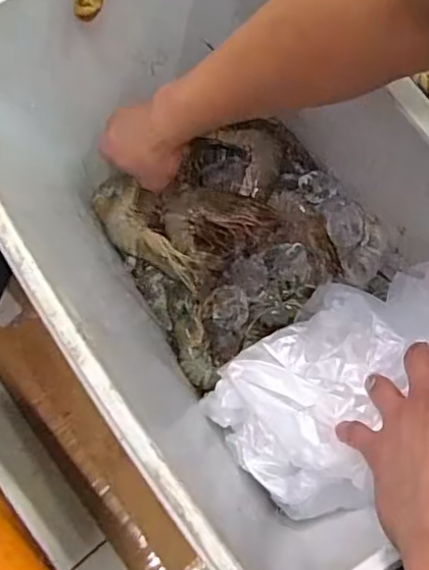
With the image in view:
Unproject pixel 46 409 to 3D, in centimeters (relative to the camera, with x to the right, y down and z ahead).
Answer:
(-18.1, 13.6, 68.1)

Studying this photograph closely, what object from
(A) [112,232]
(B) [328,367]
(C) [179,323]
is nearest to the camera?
(B) [328,367]

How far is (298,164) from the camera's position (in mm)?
618

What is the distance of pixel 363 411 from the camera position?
39.6 centimetres

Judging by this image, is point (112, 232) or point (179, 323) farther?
point (112, 232)

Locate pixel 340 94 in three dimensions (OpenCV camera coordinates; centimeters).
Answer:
(8.0, -12.1, 34.4)

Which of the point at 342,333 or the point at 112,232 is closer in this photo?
the point at 342,333

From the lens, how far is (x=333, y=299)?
0.49 metres

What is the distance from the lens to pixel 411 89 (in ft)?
1.20

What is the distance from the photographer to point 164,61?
54.4 cm

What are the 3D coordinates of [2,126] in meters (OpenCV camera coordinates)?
(-0.167, -0.130, 0.479)

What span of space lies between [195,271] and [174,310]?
4.4cm

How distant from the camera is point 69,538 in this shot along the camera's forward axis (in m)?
0.66

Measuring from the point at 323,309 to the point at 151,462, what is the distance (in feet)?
0.76

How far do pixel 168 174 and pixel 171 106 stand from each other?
0.09 m

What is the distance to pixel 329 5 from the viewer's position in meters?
0.30

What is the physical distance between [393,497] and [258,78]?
0.26 m

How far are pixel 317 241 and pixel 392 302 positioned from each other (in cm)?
12.6

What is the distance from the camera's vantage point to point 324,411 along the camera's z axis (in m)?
0.41

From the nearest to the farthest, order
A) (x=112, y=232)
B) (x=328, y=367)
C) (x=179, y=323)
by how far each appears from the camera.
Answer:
(x=328, y=367)
(x=179, y=323)
(x=112, y=232)

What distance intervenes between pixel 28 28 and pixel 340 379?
0.35 metres

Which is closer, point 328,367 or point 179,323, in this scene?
point 328,367

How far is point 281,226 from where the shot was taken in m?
0.57
